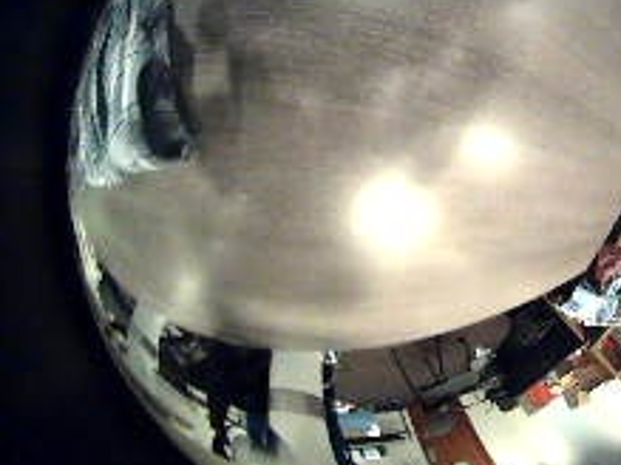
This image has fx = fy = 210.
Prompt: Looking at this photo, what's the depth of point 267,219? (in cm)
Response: 19.3 centimeters

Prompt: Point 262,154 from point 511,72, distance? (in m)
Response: 0.197 meters

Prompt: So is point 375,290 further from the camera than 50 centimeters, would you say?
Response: no

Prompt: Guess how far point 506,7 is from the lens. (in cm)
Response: 4.8 centimeters

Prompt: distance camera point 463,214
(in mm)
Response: 153 millimeters

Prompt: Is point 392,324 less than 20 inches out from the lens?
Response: yes

